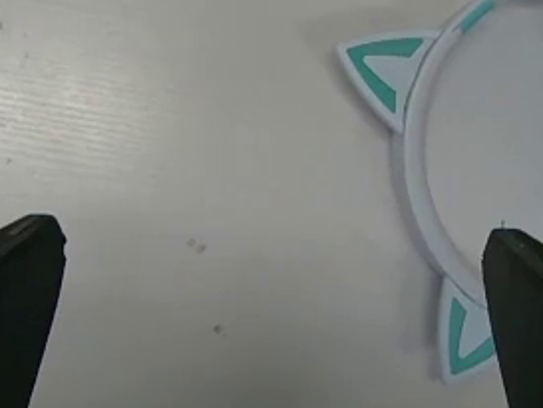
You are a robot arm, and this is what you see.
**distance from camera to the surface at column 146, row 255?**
0.363 m

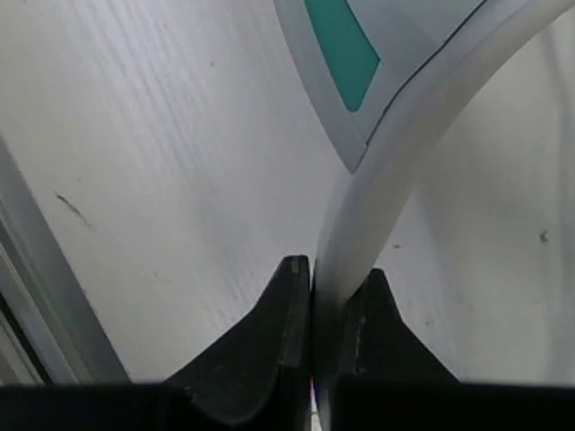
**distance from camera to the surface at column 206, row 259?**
0.227 m

